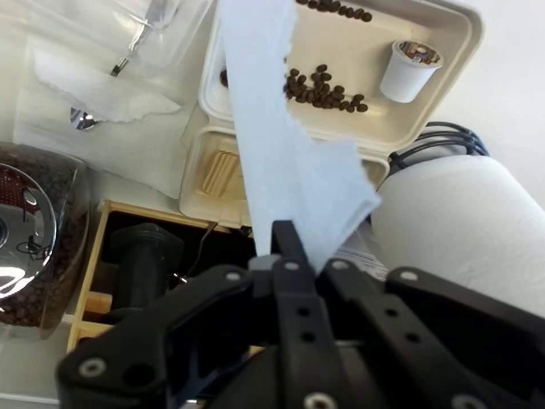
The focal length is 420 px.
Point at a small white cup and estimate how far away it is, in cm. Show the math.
Location: (405, 73)
Opposite edges: (387, 65), (429, 78)
Size in the image = sqrt((429 - 387)**2 + (78 - 65)**2) = 44 px
Actual size ~ 4.1 cm
Depth = focal length * actual size / size in the image = 420 * 4.1 / 44 = 39.1 cm
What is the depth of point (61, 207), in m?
0.410
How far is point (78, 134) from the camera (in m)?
0.475
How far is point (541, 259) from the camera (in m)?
0.339
